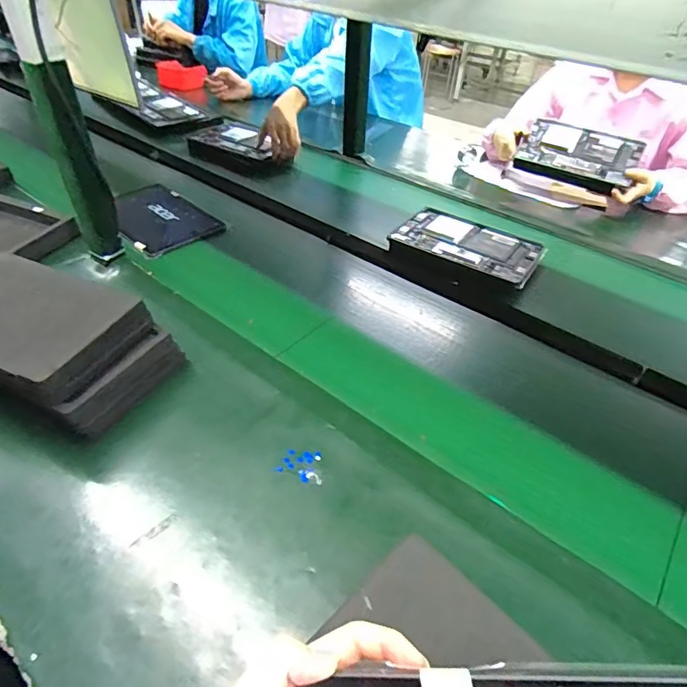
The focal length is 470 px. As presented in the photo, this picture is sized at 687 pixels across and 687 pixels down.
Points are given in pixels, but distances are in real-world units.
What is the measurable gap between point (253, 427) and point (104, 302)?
0.225 meters

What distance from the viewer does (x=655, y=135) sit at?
3.757ft

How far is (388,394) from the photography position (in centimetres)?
62.0

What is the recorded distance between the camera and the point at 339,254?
0.850 m

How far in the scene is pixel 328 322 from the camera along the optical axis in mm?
729

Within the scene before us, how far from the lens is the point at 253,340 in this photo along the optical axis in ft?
2.219

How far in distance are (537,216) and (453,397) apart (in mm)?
682

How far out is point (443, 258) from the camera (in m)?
0.835

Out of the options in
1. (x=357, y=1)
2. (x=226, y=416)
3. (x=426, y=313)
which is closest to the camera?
(x=357, y=1)

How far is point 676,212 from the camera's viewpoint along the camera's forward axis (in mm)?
1087

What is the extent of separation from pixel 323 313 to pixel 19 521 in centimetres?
46.0

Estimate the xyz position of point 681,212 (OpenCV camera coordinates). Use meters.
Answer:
(0.780, -0.302, 1.088)

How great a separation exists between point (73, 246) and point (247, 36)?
1308 mm

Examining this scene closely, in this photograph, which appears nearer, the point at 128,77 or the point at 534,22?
the point at 534,22

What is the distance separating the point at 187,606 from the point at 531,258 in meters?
0.743

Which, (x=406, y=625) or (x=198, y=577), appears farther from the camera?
(x=198, y=577)

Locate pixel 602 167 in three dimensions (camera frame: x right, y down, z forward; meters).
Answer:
(0.581, -0.395, 1.055)

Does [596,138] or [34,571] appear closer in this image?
[34,571]

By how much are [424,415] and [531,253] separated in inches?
17.07

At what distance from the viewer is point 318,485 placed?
516 millimetres

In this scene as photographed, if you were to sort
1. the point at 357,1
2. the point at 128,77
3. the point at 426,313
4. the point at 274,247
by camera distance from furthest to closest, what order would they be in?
the point at 128,77 > the point at 274,247 > the point at 426,313 > the point at 357,1

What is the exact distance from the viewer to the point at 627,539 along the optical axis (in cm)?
48.6

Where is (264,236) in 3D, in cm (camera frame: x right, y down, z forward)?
(-15.3, -20.7, 91.0)
